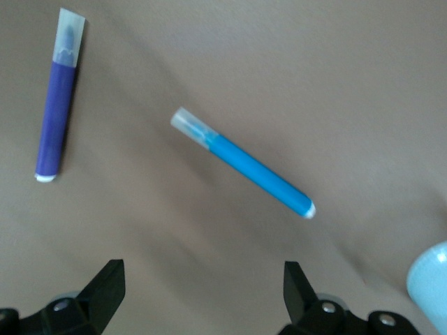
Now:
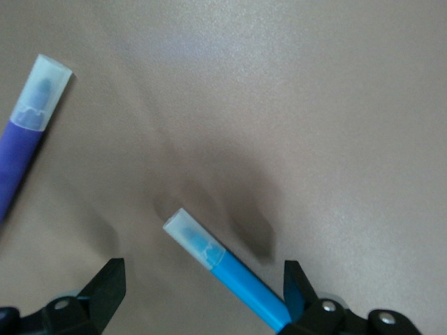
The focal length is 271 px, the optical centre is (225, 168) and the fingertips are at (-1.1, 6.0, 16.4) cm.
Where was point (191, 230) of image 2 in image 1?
[190, 122]
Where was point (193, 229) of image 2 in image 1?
[191, 121]
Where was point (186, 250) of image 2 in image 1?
[190, 137]
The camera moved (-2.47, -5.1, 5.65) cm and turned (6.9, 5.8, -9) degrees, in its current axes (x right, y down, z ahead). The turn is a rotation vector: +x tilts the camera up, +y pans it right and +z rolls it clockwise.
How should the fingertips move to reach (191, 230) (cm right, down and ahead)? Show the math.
Same point in image 1: (190, 122)
Lens distortion: small
With the camera's turn undone = (190, 122) rotated by (-6.9, -5.8, 9) degrees = (168, 147)
Disparity in y = 147 − 230 = -83 px
Pixels from centre = 147 − 168 = -21 px
Depth = (focal length × move down − pixels from centre × move ahead) / disparity = (271 × (-5.1) − (-21) × 5.65) / (-83) = (-1382.1 − (-118.65)) / (-83) = -1263.45 / (-83) = 15.2 cm
Right of the camera = (x − centre x) × depth / focal length = (191 − 225) × 15.2 / 271 = -1.9 cm
Down from the camera = (y − centre y) × depth / focal length = (230 − 168) × 15.2 / 271 = 3.5 cm
Offset = (right, down, depth) − fingertips = (-1.9, 3.5, 15.2) − (-1.1, 6.0, 16.4) = (-0.8, -2.5, -1.2) cm
Between the fingers? no
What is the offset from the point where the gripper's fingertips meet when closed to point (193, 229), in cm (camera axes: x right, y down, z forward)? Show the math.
Same point in image 1: (191, 121)
Lens distortion: small
With the camera's turn undone = (191, 121) rotated by (-6.9, -5.8, 9) degrees = (169, 147)
Disparity in y = 147 − 229 = -82 px
Pixels from centre = 147 − 168 = -21 px
Depth = (focal length × move down − pixels from centre × move ahead) / disparity = (271 × (-5.1) − (-21) × 5.65) / (-82) = (-1382.1 − (-118.65)) / (-82) = -1263.45 / (-82) = 15.4 cm
Right of the camera = (x − centre x) × depth / focal length = (193 − 225) × 15.4 / 271 = -1.8 cm
Down from the camera = (y − centre y) × depth / focal length = (229 − 168) × 15.4 / 271 = 3.5 cm
Offset = (right, down, depth) − fingertips = (-1.8, 3.5, 15.4) − (-1.1, 6.0, 16.4) = (-0.7, -2.5, -1.0) cm
Between the fingers? no
